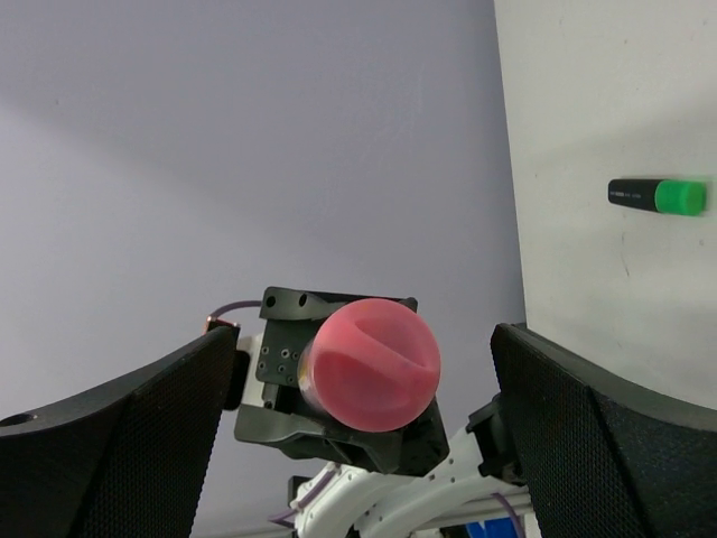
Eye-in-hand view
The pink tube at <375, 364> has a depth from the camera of 13.5 cm.
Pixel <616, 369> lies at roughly 46.5 cm from the camera.
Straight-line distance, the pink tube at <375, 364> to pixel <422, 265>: 61.0 cm.
